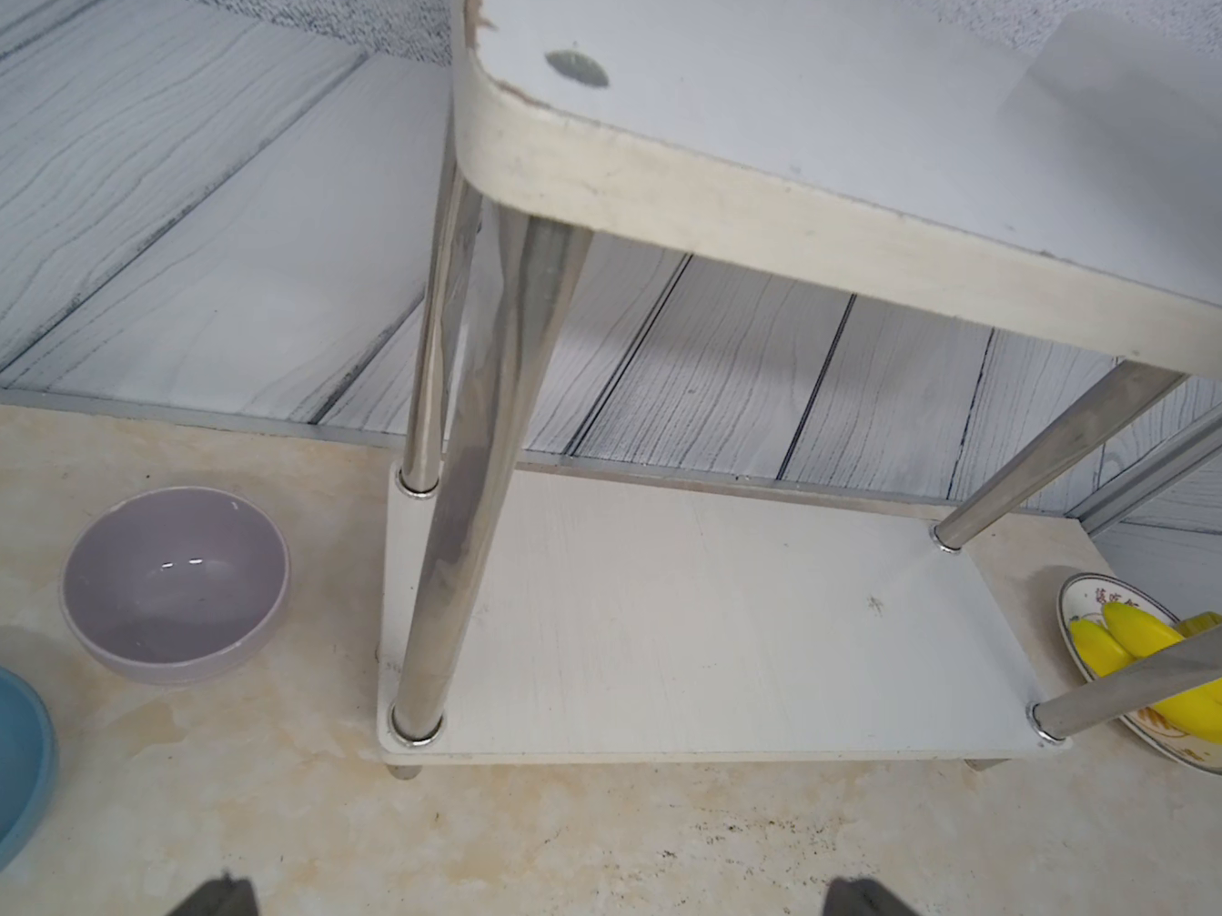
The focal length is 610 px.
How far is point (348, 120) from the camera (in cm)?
35.7
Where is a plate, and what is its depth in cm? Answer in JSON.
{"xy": [1085, 591], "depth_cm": 60.4}
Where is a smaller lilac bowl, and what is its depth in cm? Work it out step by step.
Pixel: (176, 572)
Opposite edges: (175, 488), (175, 683)
Apparent size = 683 − 488 = 195 px
True size ≈ 11.4 cm
Distance from the camera = focal length × true size ÷ apparent size = 610 × 11.4 ÷ 195 = 35.7 cm
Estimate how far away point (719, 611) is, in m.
0.419
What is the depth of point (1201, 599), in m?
0.634
